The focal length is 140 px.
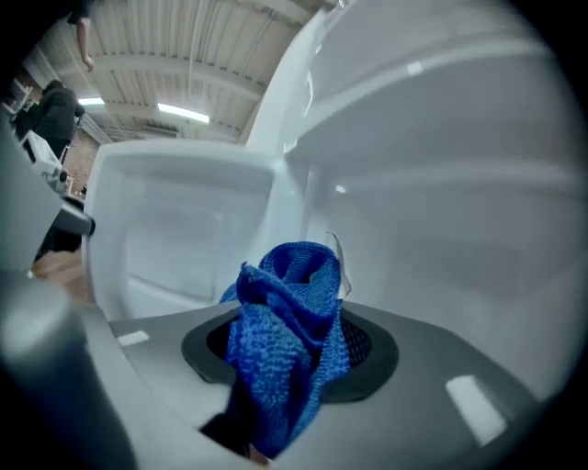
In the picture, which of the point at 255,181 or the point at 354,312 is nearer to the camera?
the point at 354,312

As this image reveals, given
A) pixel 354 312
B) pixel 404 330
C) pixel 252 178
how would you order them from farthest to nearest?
pixel 252 178, pixel 354 312, pixel 404 330

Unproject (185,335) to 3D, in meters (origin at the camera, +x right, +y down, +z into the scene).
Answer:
(-0.053, 0.052, 0.049)

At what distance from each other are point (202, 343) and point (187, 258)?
162 mm

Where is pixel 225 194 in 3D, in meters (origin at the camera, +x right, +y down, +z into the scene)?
(-0.078, -0.043, 0.150)

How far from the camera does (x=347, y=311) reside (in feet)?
0.25

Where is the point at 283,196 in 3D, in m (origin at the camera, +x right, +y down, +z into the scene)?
(-0.009, -0.034, 0.133)

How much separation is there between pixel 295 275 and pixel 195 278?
0.529ft

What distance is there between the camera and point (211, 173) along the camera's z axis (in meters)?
0.14

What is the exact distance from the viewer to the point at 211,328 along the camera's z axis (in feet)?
0.20

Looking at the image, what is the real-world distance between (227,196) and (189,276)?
0.13 m

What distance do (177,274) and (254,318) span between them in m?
0.18

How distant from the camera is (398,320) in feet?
0.20

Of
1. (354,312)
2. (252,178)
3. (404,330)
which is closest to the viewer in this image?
(404,330)

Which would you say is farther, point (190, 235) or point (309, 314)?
point (190, 235)

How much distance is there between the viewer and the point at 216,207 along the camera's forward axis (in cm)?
15.6

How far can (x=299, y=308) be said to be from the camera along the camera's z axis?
7.5cm

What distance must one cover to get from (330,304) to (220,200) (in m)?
0.16

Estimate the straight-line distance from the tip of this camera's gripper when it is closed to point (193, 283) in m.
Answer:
0.15

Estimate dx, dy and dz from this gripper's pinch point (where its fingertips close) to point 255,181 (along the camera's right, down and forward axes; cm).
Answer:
(-3.1, -10.6, 3.3)

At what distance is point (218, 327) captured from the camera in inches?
2.44

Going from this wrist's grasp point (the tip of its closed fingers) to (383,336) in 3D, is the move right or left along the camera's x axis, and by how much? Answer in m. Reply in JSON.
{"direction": "right", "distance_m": 0.053}

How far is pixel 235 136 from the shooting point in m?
3.06

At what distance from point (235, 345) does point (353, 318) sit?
0.07m

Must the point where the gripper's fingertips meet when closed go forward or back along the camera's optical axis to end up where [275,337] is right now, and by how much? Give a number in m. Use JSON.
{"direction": "back", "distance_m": 0.047}

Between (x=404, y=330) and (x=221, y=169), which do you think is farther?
(x=221, y=169)

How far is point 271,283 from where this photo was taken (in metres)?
0.08
